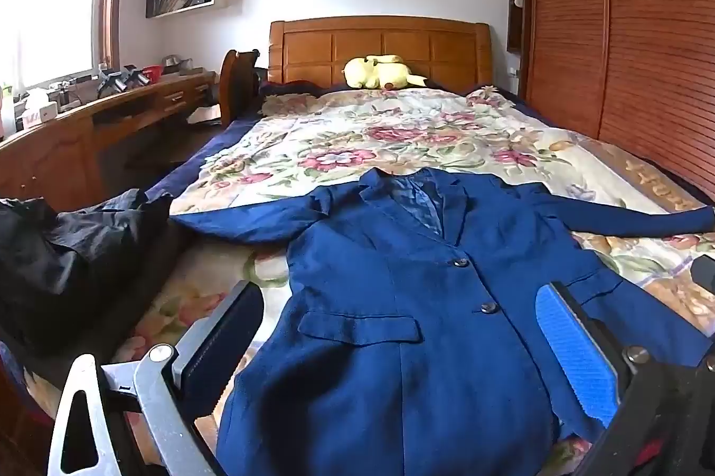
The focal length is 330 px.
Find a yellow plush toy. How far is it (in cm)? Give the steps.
Location: (386, 72)
Opposite edges: (343, 72), (409, 72)
Apparent span = 409 - 343 = 66 px
True span ~ 35.8 cm
Depth = focal length * true span / apparent span = 330 * 35.8 / 66 = 179.0 cm
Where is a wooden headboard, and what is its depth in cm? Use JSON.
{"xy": [451, 52], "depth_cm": 185.8}
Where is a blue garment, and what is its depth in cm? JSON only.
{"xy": [407, 379], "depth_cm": 25.5}
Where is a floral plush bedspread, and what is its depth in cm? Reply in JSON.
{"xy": [307, 141], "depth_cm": 101.7}
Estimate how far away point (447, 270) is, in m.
0.419
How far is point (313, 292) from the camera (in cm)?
36.4
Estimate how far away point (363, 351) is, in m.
0.286
